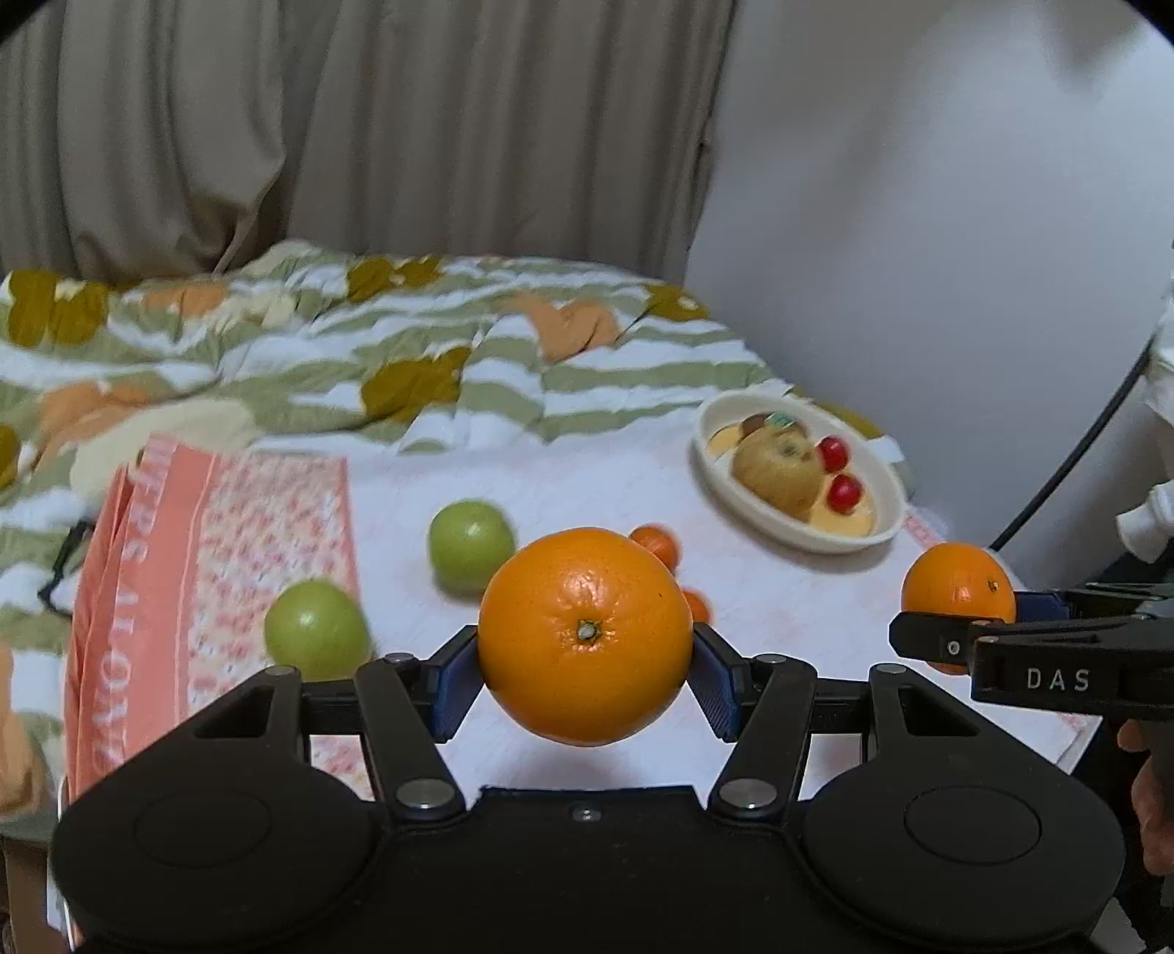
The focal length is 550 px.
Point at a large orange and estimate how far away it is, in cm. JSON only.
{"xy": [585, 627], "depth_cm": 12.1}
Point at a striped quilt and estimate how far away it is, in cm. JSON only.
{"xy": [307, 349], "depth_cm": 76.0}
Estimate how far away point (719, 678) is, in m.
0.11
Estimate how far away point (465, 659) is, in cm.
12.4
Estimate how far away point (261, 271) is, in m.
0.96
